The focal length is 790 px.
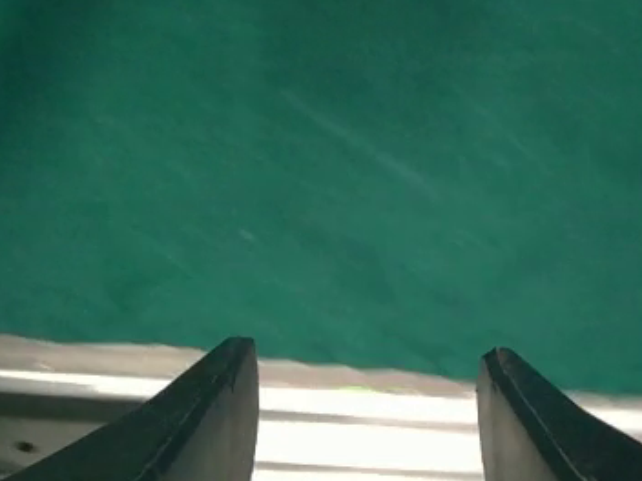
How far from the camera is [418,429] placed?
27.0 centimetres

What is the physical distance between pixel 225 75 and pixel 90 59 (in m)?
0.029

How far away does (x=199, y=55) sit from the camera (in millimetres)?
180

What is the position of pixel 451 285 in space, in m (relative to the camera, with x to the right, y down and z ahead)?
(0.038, 0.013, 0.228)

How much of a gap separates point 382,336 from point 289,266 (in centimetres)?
4.0

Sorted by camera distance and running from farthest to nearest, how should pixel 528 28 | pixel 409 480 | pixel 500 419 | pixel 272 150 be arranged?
pixel 409 480 → pixel 272 150 → pixel 528 28 → pixel 500 419

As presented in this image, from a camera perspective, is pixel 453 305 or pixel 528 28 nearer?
pixel 528 28

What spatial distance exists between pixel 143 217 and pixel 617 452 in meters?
0.148

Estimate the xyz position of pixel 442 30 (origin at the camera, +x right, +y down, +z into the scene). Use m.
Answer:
(0.027, -0.047, 0.176)

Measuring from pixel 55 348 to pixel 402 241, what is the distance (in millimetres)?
111

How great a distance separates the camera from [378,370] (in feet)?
0.827

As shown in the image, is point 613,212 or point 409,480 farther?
point 409,480

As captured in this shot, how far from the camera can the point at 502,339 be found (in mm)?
245

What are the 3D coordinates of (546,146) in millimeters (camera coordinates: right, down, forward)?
(57, -24, 197)

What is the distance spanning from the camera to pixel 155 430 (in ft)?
0.326

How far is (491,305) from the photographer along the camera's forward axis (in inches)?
9.21

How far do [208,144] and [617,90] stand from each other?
0.099m

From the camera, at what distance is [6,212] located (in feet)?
0.680

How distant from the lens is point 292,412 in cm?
26.5

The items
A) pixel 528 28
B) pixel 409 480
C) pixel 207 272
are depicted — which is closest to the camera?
pixel 528 28

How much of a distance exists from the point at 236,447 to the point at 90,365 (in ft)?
0.449

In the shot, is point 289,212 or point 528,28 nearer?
point 528,28

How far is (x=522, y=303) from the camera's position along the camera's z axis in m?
0.234
